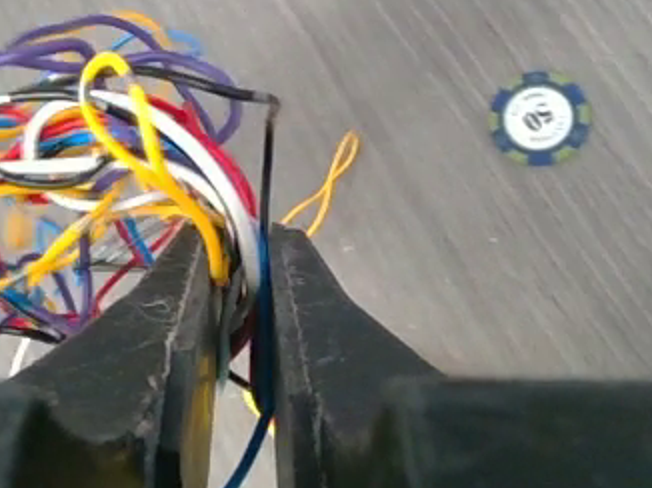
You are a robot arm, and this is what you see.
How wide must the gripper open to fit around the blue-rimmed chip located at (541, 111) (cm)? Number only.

4.0

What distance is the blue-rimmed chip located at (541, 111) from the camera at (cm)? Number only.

35.9

